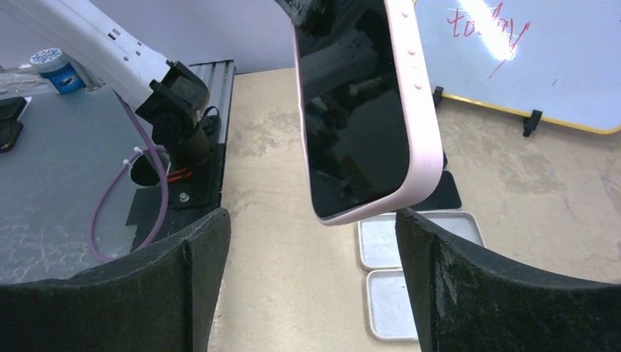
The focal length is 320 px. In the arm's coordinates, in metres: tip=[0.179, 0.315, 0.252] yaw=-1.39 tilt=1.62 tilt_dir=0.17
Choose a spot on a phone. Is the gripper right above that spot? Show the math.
Phone: pixel (371, 143)
Where the gripper would land: (313, 213)
Error right in the picture ≈ 0.024 m
Error up in the picture ≈ -0.009 m (measured parallel to the ground, though from here the point appears above the landing spot)
Picture right, in the arm's axes = (cos(yaw), sin(yaw)) = (cos(-1.39), sin(-1.39)) = (0.180, -0.984)
Picture up, in the arm's axes = (-sin(yaw), cos(yaw)) = (0.984, 0.180)
Move = error right × picture right + error up × picture up = 0.024 × (0.180, -0.984) + (-0.009) × (0.984, 0.180) = (-0.005, -0.025) m
New position = tip + move = (0.179, 0.315) + (-0.005, -0.025) = (0.174, 0.290) m
Distance to move = √((-0.005)² + (-0.025)²) = 0.025 m
Lined up (within 0.02 m)? 0.025 ≥ 0.02, so no
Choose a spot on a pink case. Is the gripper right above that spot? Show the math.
Pink case: pixel (421, 181)
Where the gripper would land: (313, 213)
Error right in the picture ≈ 0.036 m
Error up in the picture ≈ -0.028 m (measured parallel to the ground, though from here the point appears above the landing spot)
Picture right, in the arm's axes = (cos(yaw), sin(yaw)) = (cos(-1.39), sin(-1.39)) = (0.180, -0.984)
Picture up, in the arm's axes = (-sin(yaw), cos(yaw)) = (0.984, 0.180)
Move = error right × picture right + error up × picture up = 0.036 × (0.180, -0.984) + (-0.028) × (0.984, 0.180) = (-0.021, -0.040) m
New position = tip + move = (0.179, 0.315) + (-0.021, -0.040) = (0.158, 0.275) m
Distance to move = √((-0.021)² + (-0.040)²) = 0.045 m
Lined up (within 0.02 m)? 0.045 ≥ 0.02, so no
